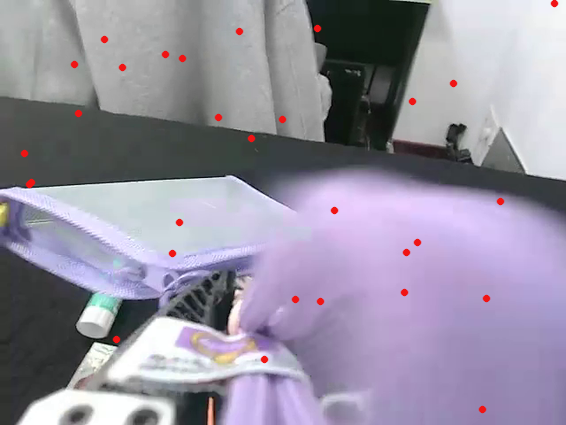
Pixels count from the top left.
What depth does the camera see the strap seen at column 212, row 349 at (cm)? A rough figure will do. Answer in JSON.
{"answer_cm": 11}
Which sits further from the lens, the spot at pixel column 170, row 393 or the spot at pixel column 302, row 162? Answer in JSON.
{"answer": "spot at pixel column 302, row 162"}
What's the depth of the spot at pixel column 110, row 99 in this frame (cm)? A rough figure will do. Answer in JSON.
{"answer_cm": 55}
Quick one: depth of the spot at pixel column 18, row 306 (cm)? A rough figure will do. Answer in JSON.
{"answer_cm": 28}
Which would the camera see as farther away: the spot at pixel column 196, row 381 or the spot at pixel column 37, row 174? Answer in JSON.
{"answer": "spot at pixel column 37, row 174"}
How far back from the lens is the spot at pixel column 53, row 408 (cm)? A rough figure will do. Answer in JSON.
{"answer_cm": 9}
